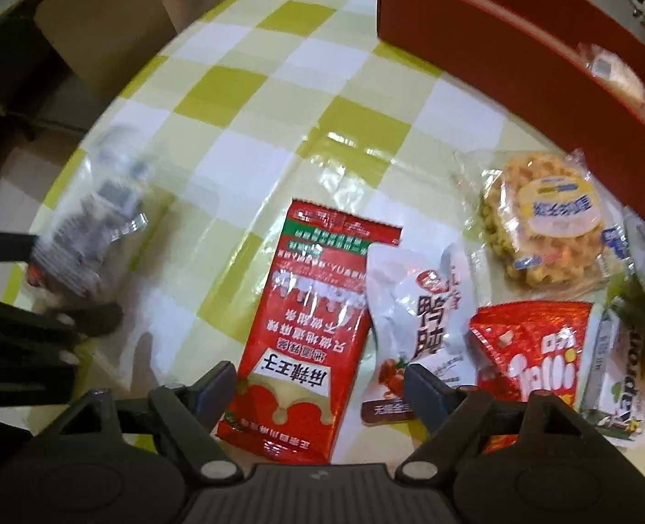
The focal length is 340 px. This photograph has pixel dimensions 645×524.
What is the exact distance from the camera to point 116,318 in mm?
153

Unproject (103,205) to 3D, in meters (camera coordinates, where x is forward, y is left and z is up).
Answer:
(0.164, 0.123, 0.034)

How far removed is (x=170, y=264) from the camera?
7.54 inches

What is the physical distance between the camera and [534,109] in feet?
0.625

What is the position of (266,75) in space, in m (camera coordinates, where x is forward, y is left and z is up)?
(0.229, 0.041, 0.141)

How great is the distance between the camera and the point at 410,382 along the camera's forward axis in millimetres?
120

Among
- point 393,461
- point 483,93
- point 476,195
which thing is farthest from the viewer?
point 483,93

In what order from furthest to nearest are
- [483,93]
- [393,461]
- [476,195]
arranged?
[483,93], [476,195], [393,461]

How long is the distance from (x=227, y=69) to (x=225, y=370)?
0.230 metres

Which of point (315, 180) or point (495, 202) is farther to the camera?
point (315, 180)

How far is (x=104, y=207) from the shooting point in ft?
0.536

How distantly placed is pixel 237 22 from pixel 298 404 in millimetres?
319

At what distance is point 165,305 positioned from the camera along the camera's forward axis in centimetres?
18.5

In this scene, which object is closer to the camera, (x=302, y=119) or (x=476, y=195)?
(x=476, y=195)

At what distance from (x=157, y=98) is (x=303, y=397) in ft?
0.815

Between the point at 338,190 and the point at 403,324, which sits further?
the point at 338,190

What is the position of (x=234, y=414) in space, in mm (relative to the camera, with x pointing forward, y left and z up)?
(161, 46, -79)

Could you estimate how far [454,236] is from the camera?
184 mm

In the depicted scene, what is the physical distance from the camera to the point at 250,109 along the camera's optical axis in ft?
0.722

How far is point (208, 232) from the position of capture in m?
0.196

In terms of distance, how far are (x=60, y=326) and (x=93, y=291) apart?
5.4 centimetres

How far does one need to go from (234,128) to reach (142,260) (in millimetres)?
106

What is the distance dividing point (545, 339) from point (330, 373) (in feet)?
0.378
